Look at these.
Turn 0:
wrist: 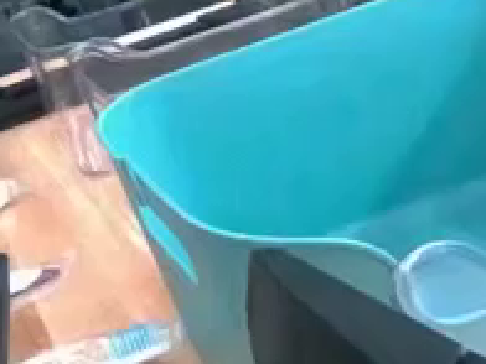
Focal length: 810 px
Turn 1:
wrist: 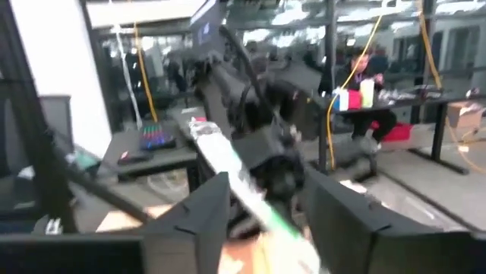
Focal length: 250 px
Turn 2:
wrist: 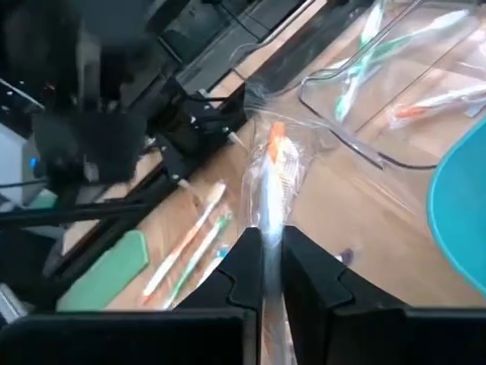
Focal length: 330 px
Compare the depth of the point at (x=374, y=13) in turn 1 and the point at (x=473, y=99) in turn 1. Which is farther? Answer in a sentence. The more distant is the point at (x=374, y=13) in turn 1.
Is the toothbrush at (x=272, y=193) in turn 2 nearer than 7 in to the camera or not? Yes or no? Yes.
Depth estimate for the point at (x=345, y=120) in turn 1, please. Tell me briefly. 127.4 in, roughly.
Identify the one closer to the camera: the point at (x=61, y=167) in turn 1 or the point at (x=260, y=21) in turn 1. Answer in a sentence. The point at (x=61, y=167) in turn 1 sits closer.
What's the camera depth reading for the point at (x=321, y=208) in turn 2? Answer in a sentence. It's 13.3 in away.
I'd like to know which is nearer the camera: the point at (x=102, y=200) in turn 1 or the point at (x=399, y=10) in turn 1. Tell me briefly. the point at (x=102, y=200) in turn 1
